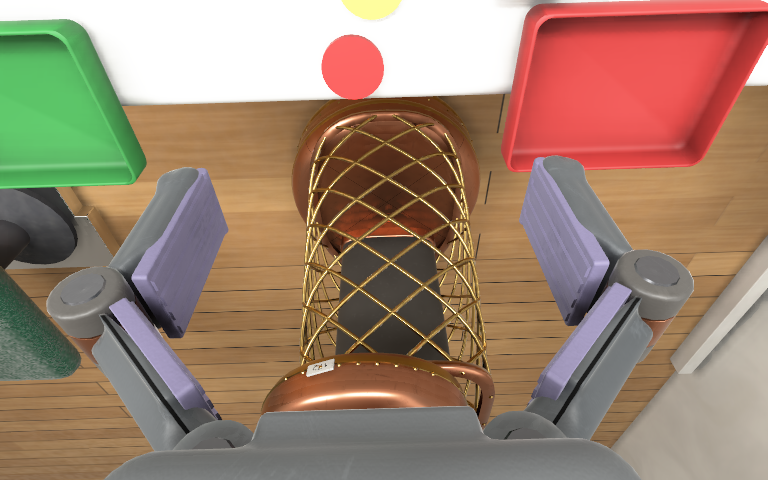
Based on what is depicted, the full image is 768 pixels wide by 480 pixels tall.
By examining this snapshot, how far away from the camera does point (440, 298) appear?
2.673ft

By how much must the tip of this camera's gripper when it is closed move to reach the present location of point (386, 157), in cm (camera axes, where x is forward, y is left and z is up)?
(101.4, -1.0, 20.6)

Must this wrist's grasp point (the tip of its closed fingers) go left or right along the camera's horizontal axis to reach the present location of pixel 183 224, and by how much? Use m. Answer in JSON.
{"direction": "left", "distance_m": 0.048}

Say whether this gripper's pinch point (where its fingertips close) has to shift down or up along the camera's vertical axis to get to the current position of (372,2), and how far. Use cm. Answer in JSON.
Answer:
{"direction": "up", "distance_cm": 14.4}

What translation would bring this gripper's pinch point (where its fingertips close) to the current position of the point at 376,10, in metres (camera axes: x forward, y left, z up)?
(0.154, 0.001, 0.140)

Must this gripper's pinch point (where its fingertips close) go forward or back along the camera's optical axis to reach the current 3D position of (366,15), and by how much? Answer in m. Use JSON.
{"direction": "forward", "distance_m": 0.156}

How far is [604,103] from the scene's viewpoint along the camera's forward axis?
33.9 cm

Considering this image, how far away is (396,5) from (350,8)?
3.1 cm

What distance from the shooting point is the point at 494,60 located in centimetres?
31.8

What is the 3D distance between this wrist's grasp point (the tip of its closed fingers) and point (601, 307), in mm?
74

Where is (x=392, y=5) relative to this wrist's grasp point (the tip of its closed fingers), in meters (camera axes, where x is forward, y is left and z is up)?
(0.152, -0.009, 0.142)

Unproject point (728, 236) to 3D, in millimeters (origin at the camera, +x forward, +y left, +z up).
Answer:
(1653, -1327, 13)

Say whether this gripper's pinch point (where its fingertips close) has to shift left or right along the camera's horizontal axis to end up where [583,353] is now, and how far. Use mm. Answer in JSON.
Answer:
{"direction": "right", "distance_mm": 40}

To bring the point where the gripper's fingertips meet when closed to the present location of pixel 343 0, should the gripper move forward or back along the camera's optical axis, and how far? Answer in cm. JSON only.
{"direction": "forward", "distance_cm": 14.9}

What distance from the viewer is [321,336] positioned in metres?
2.047

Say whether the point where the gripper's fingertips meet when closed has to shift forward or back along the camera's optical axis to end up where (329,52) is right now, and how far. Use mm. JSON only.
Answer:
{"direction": "forward", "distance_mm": 171}

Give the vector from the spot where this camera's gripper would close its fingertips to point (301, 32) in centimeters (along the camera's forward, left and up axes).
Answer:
(16.6, 5.4, 13.1)

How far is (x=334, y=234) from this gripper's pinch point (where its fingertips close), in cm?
120.8
